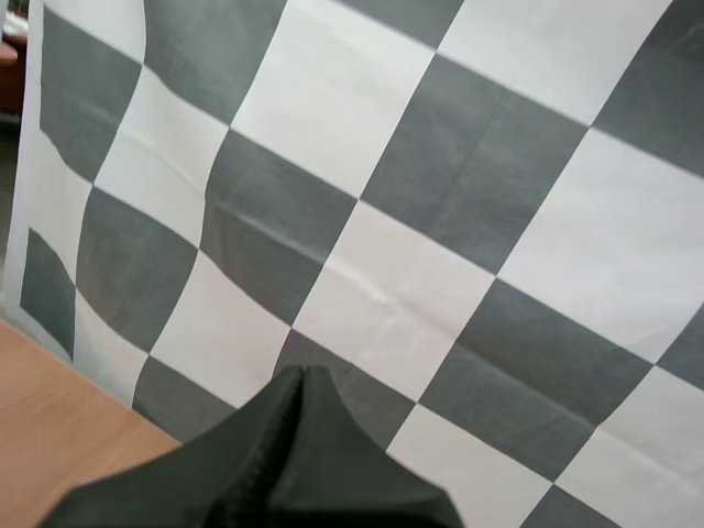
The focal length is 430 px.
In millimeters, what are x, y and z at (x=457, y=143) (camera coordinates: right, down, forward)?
(93, -114, 388)

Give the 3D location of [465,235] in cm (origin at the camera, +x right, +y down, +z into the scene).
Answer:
(10.5, -3.1, 40.3)

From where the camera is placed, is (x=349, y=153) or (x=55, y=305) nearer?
(x=349, y=153)

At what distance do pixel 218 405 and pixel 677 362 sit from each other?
49.5cm

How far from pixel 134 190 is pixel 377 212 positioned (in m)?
0.300

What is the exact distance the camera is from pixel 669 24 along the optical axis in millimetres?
335

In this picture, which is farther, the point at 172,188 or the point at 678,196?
the point at 172,188

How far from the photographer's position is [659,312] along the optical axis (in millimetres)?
370

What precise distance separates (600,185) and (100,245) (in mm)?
562

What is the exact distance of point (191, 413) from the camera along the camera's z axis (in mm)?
545

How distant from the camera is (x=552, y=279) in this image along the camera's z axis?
0.388 meters

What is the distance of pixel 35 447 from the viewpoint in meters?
0.460

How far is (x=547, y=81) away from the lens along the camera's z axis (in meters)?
0.361

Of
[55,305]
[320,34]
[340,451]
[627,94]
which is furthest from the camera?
[55,305]

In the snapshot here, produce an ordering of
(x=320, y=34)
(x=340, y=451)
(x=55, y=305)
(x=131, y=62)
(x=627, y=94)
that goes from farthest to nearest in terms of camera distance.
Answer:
(x=55, y=305) > (x=131, y=62) > (x=320, y=34) > (x=627, y=94) > (x=340, y=451)

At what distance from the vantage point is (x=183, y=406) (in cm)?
54.5

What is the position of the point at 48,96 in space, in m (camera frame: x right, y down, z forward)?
(-0.375, -0.211, 0.518)

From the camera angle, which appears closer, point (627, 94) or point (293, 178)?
point (627, 94)

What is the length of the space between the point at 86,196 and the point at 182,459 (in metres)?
0.570

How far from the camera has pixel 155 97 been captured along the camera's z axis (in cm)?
47.1

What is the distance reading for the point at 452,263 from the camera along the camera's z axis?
411 millimetres

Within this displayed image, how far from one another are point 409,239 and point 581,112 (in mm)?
183

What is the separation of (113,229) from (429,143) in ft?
1.302
